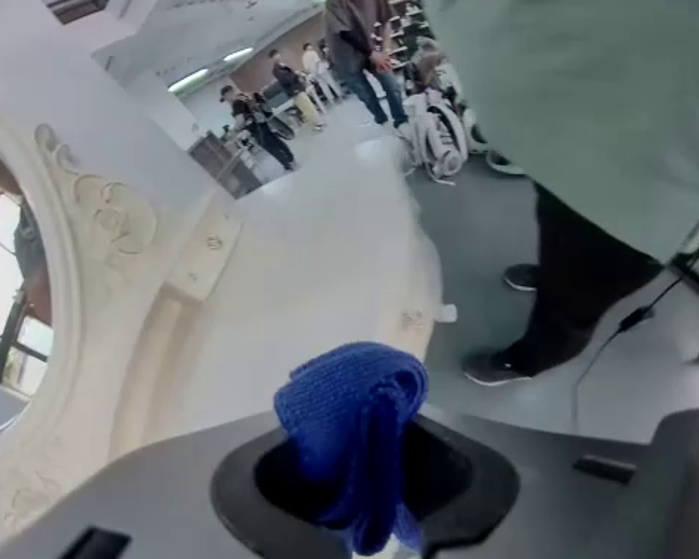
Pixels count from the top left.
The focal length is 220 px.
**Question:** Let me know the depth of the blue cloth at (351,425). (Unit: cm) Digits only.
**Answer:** 7.0

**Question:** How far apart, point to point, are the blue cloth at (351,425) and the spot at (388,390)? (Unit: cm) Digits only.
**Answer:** 1.9

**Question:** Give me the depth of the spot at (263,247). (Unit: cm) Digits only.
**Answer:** 32.7

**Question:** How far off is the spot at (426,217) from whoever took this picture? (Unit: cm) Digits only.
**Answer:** 125.3

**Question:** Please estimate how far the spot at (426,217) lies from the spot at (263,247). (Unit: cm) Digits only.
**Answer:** 114.2

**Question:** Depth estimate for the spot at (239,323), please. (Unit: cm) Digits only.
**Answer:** 25.9

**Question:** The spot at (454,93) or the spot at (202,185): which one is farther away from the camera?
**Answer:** spot at (454,93)

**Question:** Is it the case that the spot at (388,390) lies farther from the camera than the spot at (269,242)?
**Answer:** no

